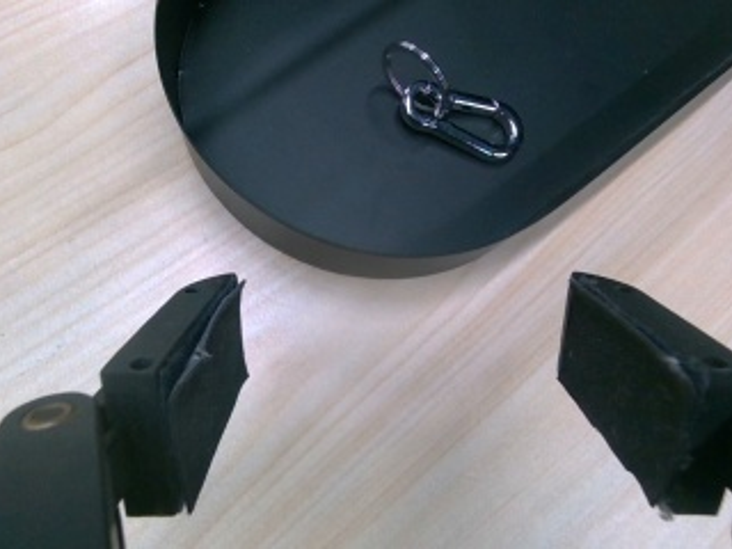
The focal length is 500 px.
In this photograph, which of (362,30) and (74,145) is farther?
(362,30)

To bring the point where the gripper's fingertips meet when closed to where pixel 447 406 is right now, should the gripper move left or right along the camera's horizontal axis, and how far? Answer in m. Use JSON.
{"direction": "right", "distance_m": 0.020}

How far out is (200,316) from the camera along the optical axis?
8.1 cm

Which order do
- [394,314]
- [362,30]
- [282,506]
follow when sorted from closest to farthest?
[282,506]
[394,314]
[362,30]

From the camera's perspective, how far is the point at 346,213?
0.583ft

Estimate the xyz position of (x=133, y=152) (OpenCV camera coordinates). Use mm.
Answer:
(-81, -43, 170)

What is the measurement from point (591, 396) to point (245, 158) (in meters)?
0.136

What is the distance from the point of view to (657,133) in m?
0.210

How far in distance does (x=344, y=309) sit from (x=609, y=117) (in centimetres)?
13.8

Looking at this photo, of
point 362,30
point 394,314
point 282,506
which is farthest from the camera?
point 362,30

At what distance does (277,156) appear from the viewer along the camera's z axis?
179 millimetres

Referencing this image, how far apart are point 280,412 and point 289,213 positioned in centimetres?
6.8

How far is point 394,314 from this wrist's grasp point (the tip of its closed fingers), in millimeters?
59

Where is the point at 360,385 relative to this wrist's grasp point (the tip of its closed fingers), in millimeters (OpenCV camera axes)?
(-9, 29, 51)

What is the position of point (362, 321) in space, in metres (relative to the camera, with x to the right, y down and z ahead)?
(-0.001, 0.016, 0.170)

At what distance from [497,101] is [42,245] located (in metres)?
0.171

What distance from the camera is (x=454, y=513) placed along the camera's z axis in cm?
16.0

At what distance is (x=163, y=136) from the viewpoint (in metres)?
0.173

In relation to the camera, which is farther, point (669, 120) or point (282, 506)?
point (669, 120)

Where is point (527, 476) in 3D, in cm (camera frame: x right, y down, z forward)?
(5.4, 6.8, 16.7)

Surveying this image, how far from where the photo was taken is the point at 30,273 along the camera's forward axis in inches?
6.13

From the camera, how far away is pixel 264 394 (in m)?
0.159

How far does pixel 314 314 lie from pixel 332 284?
0.012m

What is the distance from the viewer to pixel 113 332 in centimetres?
15.5

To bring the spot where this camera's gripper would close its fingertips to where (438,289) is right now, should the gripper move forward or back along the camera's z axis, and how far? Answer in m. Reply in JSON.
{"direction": "forward", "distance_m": 0.063}

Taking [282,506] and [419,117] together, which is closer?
[282,506]

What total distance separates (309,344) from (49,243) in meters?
0.091
